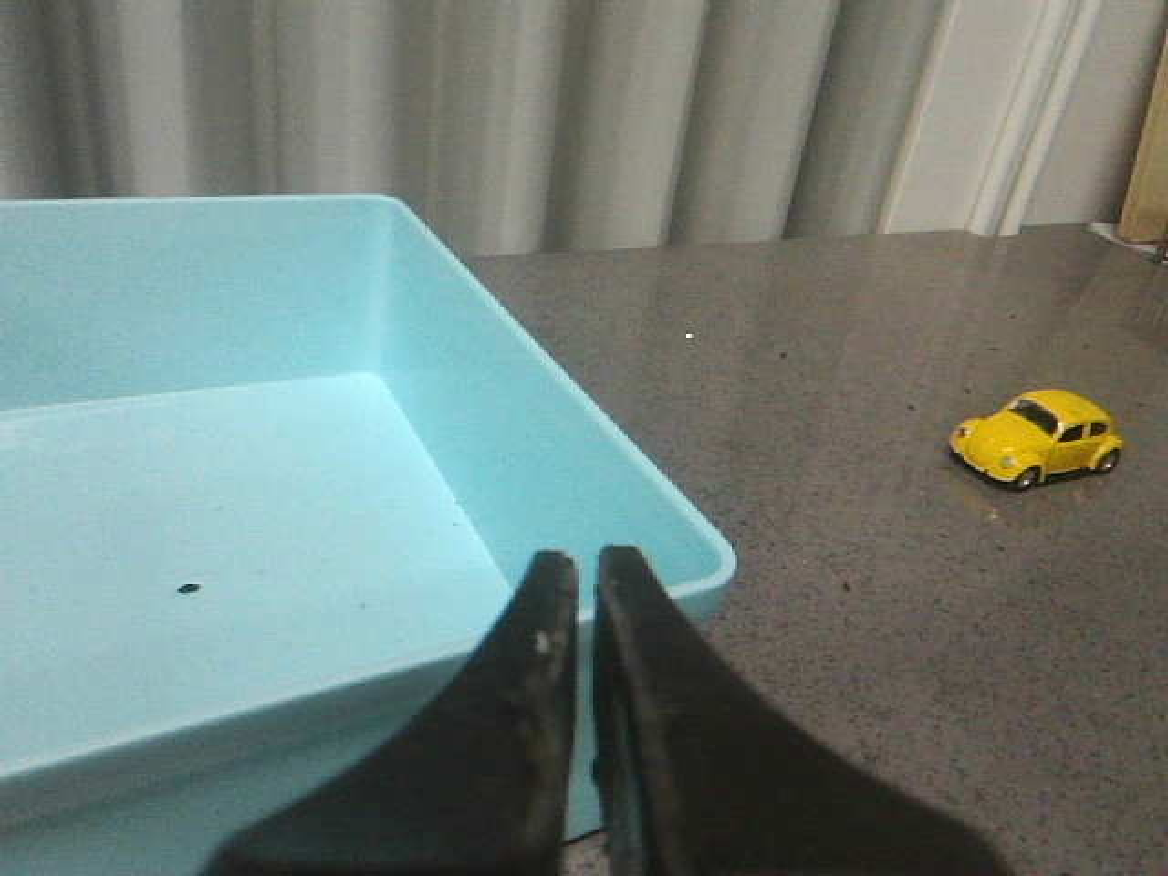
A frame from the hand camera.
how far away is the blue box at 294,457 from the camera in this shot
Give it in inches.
16.4 inches

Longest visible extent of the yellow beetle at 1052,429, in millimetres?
88 millimetres

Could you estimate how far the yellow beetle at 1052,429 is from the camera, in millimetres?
499 millimetres

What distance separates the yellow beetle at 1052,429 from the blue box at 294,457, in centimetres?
40.0 centimetres

